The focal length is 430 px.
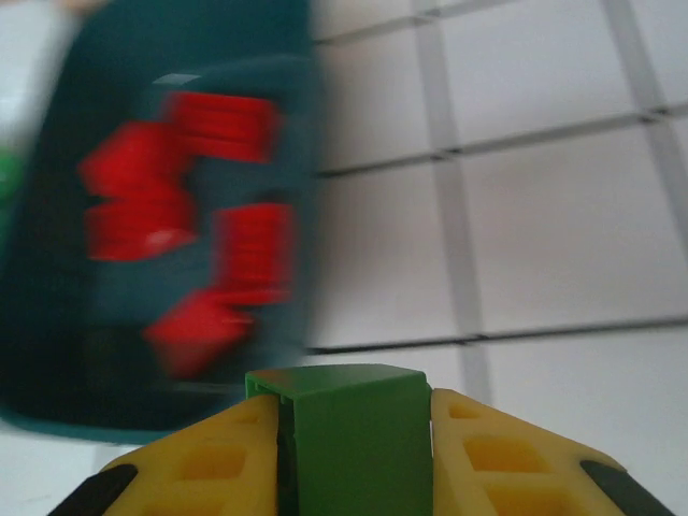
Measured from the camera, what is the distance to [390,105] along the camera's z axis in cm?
24.7

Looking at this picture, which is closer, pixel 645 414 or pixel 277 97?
pixel 645 414

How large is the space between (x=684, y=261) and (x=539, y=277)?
0.058 m

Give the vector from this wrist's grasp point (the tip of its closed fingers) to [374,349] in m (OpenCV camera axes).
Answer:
(0.013, 0.008, 0.114)

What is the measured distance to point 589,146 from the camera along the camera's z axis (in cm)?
20.7

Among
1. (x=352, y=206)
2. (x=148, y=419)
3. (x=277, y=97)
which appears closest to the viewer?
(x=148, y=419)

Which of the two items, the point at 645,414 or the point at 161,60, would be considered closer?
the point at 645,414

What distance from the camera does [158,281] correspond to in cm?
24.9

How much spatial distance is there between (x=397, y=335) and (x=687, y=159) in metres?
0.156

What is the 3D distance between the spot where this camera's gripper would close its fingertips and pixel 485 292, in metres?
0.127

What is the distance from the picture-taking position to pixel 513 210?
208 mm

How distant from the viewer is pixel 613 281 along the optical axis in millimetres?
186

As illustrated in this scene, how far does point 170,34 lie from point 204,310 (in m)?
0.177

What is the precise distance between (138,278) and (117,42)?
0.148 metres

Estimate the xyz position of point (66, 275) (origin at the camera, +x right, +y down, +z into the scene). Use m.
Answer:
(-0.159, 0.008, 0.241)

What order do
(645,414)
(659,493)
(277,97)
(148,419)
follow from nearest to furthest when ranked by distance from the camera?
(659,493) < (645,414) < (148,419) < (277,97)

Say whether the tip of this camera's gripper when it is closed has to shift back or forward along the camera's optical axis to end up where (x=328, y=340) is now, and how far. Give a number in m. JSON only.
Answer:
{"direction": "forward", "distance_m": 0.122}

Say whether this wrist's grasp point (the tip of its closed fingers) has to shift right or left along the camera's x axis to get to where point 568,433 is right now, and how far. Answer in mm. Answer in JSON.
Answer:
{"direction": "right", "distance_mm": 91}

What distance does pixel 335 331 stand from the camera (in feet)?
0.707

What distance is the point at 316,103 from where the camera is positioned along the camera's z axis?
0.828 ft

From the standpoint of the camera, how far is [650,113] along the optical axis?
0.204 metres

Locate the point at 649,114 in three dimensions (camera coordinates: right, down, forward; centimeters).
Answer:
(14.8, -7.2, 20.4)

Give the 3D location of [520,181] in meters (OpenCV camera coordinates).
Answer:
(0.089, -0.041, 0.212)

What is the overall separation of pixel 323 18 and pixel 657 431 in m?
0.293

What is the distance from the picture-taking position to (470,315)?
0.653ft

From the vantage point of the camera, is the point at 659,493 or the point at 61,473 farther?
the point at 61,473

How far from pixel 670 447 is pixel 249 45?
0.980 ft
